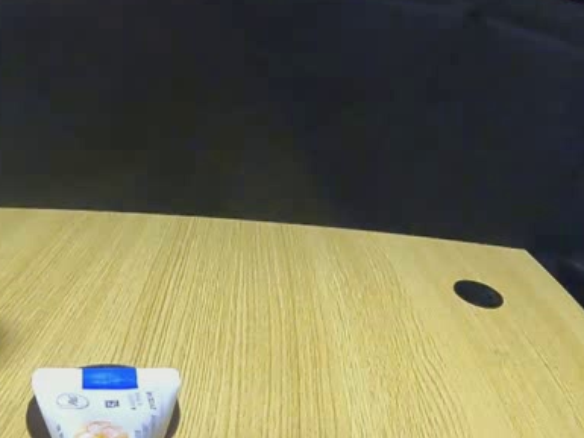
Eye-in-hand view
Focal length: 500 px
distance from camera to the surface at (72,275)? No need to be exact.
39cm

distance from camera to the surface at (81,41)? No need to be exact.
45cm

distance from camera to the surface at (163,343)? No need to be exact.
31cm

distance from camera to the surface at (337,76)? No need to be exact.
47cm

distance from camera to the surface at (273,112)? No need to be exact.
49cm

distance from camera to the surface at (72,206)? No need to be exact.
54cm

